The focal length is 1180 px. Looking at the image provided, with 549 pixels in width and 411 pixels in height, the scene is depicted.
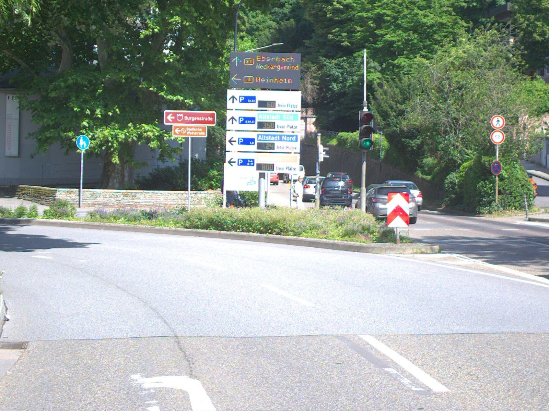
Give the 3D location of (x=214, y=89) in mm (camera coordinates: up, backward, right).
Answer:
(5264, -53471, -2733)

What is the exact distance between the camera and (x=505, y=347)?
1082 cm

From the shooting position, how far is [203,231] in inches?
1251

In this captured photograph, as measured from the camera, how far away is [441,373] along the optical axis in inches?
363

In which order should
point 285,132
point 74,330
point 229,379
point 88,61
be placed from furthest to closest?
point 88,61 → point 285,132 → point 74,330 → point 229,379

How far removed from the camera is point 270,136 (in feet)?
110

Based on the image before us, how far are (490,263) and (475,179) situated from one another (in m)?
32.2

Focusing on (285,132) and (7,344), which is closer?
(7,344)

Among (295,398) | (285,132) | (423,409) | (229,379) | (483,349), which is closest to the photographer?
(423,409)

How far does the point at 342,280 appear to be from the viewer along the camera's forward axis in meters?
18.2

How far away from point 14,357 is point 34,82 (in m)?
48.8

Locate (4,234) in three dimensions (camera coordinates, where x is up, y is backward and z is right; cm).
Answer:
(-77, -3142, -720)

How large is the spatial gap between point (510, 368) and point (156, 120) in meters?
44.6

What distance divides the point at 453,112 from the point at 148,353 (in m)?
48.0

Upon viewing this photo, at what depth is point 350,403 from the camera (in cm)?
811

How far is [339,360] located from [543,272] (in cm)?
1120

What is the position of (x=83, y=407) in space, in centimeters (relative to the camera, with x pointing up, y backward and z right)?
(-136, -795, -129)

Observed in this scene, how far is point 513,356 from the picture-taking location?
10.3 meters

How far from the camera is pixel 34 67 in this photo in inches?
2271

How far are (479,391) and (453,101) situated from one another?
162 ft

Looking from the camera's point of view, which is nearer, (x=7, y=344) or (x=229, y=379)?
(x=229, y=379)

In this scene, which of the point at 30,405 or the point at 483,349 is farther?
the point at 483,349

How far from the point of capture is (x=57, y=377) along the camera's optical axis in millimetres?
9097
